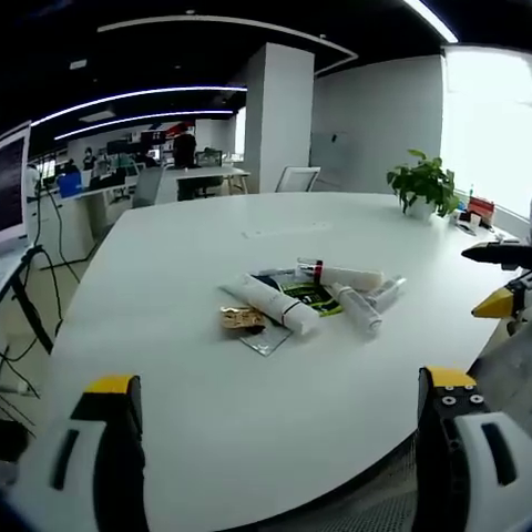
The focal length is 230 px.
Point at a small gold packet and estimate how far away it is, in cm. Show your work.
Location: (235, 316)
Edge pixels: (222, 318), (264, 318)
Apparent size = 264 − 222 = 42 px
Actual size ≈ 6.2 cm
Depth = focal length × actual size ÷ apparent size = 230 × 6.2 ÷ 42 = 34.0 cm
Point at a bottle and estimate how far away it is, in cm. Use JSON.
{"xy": [368, 320], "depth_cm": 31.5}
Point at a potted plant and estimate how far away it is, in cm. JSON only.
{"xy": [422, 185], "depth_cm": 88.0}
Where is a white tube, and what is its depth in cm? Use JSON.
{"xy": [294, 315], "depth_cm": 31.5}
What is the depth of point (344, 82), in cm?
268.9
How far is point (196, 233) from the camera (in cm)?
65.9
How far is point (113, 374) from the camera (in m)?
0.220
